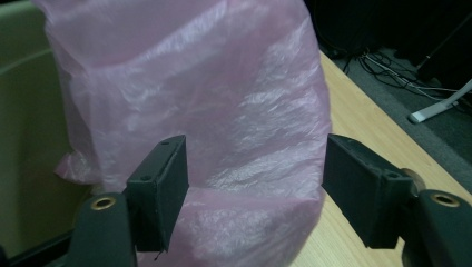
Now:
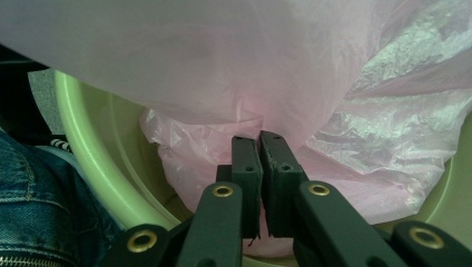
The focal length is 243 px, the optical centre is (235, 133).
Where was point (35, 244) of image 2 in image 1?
out of view
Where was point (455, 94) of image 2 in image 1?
[303, 142]
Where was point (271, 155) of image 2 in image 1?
on the gripper
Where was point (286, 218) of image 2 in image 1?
on the gripper
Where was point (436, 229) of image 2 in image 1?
on the gripper
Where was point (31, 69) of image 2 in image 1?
out of view
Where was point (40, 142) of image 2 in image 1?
out of view
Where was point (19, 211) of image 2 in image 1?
out of view
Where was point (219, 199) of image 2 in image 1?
on the gripper
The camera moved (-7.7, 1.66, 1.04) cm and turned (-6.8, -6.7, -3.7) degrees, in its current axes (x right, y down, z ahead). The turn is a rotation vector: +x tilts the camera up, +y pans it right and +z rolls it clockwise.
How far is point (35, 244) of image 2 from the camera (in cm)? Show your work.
Same point in image 1: out of view, so can't triangulate
Depth by eye ≈ 18.0 cm
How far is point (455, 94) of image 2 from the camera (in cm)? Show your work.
Same point in image 1: (303, 142)
Lens distortion: small
Without the rotation = (303, 142) rotated by (6.8, 6.7, 3.7) degrees = (335, 118)
Shift in x = 335 - 455 = -120 px
Pixels from centre = 335 - 235 = 100 px
Depth = (focal length · move right - pixels from centre · move ahead) / shift = (243 · (-7.7) - 100 · 1.04) / (-120) = (-1871.1 - 104) / (-120) = -1975.1 / (-120) = 16.5 cm
